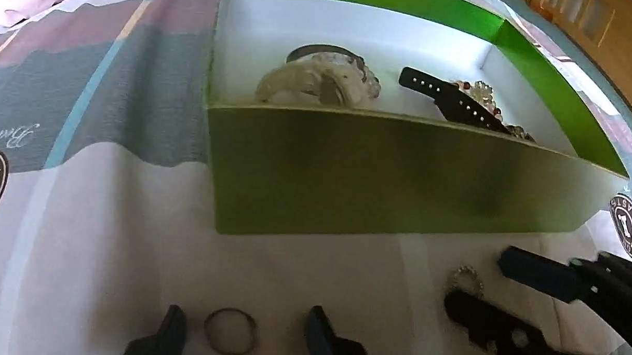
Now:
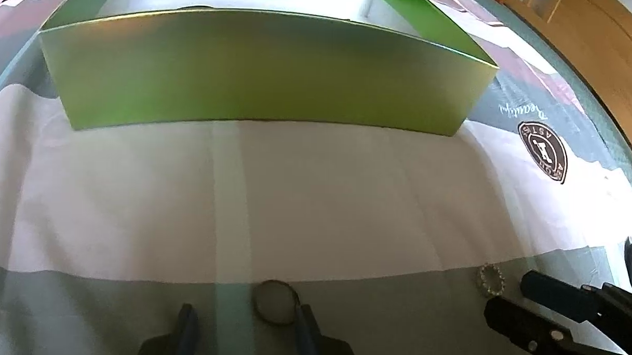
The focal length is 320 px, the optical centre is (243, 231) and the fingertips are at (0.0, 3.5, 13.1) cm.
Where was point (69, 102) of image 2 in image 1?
[223, 200]
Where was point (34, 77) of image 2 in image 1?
[132, 132]
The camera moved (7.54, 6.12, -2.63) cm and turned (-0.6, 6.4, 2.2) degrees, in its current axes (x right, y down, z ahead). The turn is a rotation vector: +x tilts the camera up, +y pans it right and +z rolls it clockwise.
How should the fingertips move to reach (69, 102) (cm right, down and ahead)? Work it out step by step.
Same point in image 1: (223, 200)
Lens distortion: too large to triangulate
Estimated depth ~ 15.0 cm
Right of the camera ~ -9.8 cm
Down from the camera ~ -7.3 cm
Offset = (right, down, depth) - fingertips = (-9.8, -7.3, 15.0) - (0.0, 3.5, 13.1) = (-9.8, -10.8, 1.9) cm
Between the fingers? no
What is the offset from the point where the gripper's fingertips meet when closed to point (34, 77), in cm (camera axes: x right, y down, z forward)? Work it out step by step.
Same point in image 1: (132, 132)
Lens distortion: too large to triangulate
Estimated depth ~ 18.5 cm
Right of the camera ~ -16.0 cm
Down from the camera ~ -11.8 cm
Offset = (right, down, depth) - fingertips = (-16.0, -11.8, 18.5) - (0.0, 3.5, 13.1) = (-16.0, -15.3, 5.4) cm
Between the fingers? no
